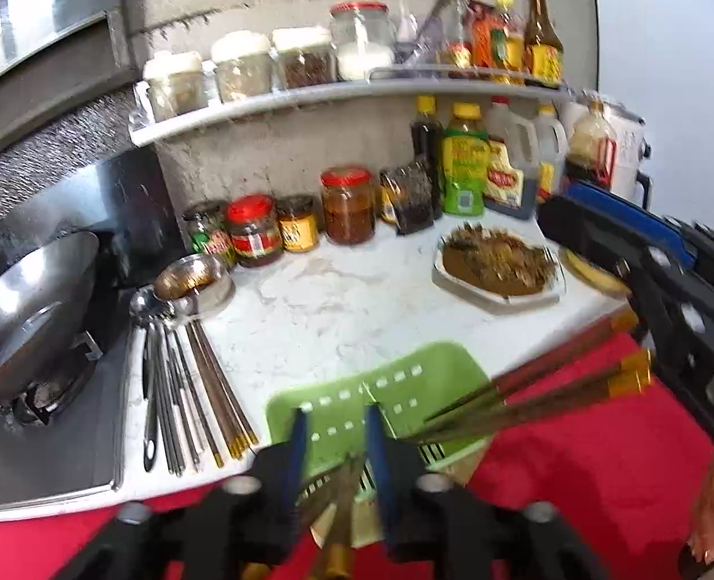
What distance separates pixel x=383, y=186 from the camera in centimeters? About 65.7 cm
Please tell me the depth of pixel x=140, y=220 as seen from the camera. Report lengths in centimeters. About 52.9 cm
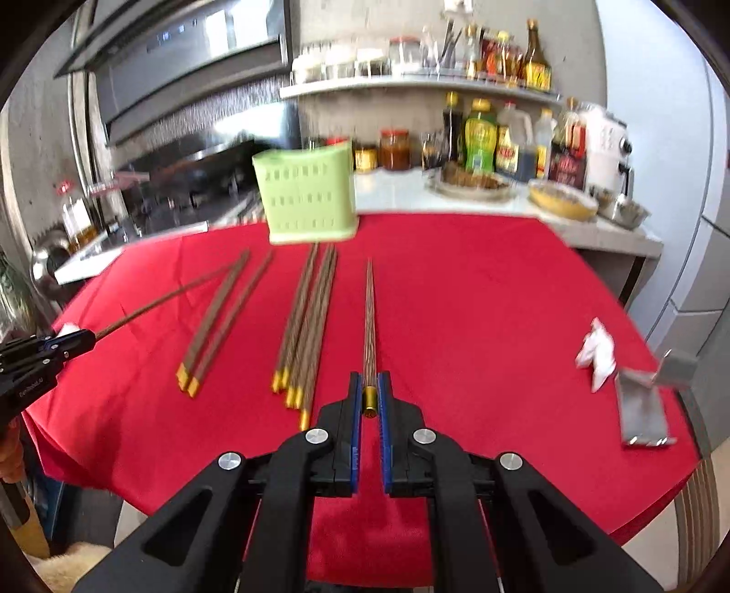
What distance separates pixel x=161, y=308 from the camera in centimeters? About 31.3 cm
Please tell me the depth of pixel x=447, y=430 as seen from the camera. Report lengths in centimeters. About 17.8 cm
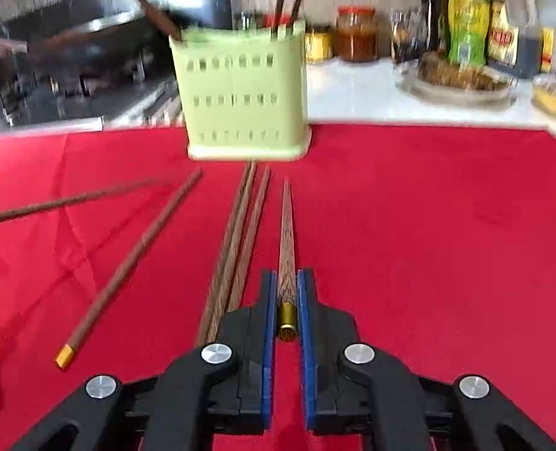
What distance separates pixel x=97, y=8 from the camera in centimeters? About 82.0 cm
Please tell me the depth of pixel x=144, y=335 as seen from the camera. Report lengths in centimeters. About 22.4 cm
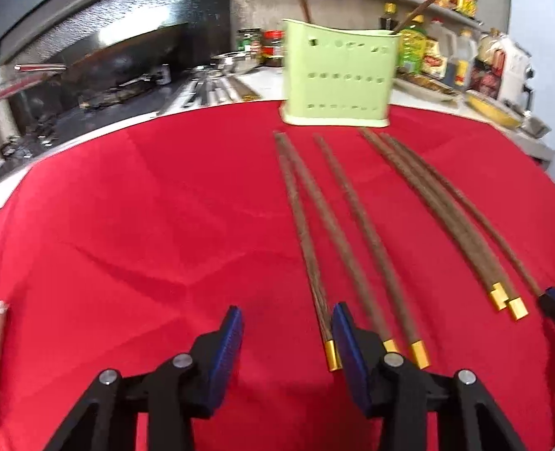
What distance separates pixel x=98, y=264 from the camera in centimeters? About 16.2 cm
Please tell me the depth of pixel x=191, y=373 as seen from the camera. Report lengths in centimeters. About 6.4 cm
